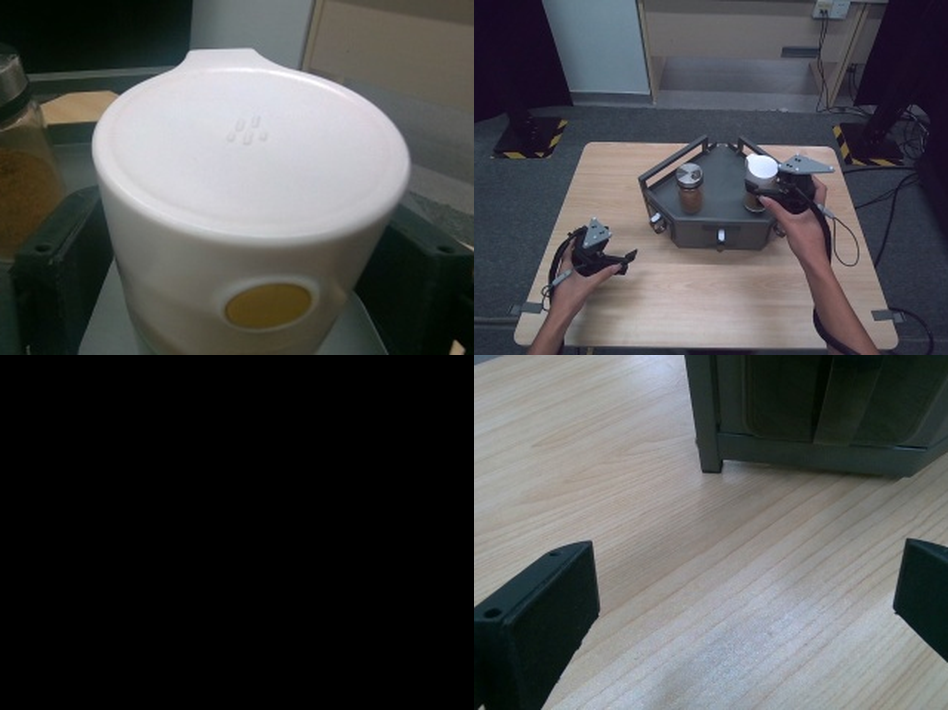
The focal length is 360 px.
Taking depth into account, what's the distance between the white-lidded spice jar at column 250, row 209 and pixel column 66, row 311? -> 4.5 centimetres.
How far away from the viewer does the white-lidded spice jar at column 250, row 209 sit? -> 4.7 centimetres.
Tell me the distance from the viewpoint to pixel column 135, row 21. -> 123.6 centimetres.
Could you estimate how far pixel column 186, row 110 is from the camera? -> 6.3 centimetres.
